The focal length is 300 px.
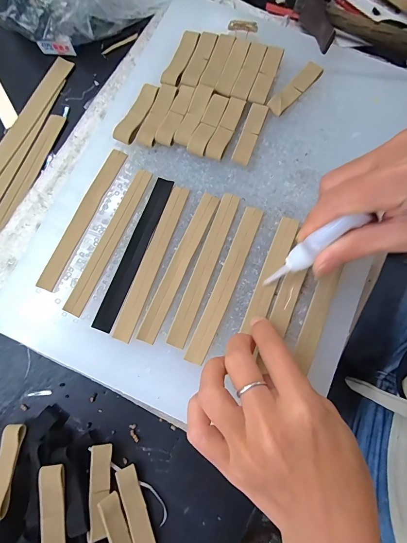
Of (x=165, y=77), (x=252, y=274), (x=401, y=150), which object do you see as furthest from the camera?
(x=165, y=77)

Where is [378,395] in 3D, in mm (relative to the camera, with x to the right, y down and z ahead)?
(191, 135, 322)

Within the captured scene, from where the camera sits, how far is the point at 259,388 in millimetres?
164

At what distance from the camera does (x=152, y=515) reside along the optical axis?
0.24m

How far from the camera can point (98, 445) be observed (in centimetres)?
24.1

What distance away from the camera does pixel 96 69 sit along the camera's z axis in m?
0.33

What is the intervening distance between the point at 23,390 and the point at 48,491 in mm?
84

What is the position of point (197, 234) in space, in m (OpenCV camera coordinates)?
(-0.005, -0.030, 0.242)

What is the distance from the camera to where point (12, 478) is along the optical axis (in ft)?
0.74

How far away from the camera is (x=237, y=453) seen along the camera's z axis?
0.523 ft

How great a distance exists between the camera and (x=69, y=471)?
0.23 m

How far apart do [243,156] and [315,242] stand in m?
0.10

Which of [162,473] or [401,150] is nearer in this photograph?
[401,150]

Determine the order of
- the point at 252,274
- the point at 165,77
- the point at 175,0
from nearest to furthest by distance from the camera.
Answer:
the point at 252,274 → the point at 165,77 → the point at 175,0

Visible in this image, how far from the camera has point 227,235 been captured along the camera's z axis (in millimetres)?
242

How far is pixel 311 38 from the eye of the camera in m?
0.28

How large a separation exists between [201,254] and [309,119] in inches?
6.19

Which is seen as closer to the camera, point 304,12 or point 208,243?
point 208,243

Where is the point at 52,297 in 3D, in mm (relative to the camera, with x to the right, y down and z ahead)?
(-118, 20, 230)

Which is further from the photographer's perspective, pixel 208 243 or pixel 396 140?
pixel 208 243

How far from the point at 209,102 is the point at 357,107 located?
134 millimetres

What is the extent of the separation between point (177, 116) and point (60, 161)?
4.60 inches

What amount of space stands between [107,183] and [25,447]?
224 mm
